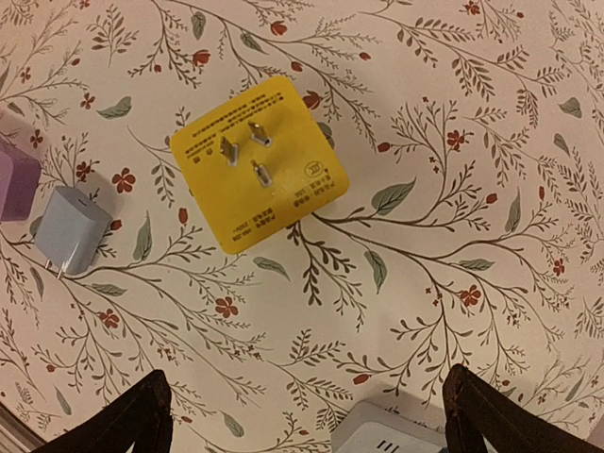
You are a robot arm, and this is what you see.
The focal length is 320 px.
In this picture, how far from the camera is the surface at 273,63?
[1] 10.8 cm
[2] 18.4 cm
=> [2] 18.4 cm
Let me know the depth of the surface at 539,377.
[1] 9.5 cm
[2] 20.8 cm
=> [2] 20.8 cm
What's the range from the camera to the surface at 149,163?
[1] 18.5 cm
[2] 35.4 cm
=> [1] 18.5 cm
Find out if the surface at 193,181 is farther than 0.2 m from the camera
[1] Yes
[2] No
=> [2] No
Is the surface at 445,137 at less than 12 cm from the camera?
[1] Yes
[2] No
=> [2] No
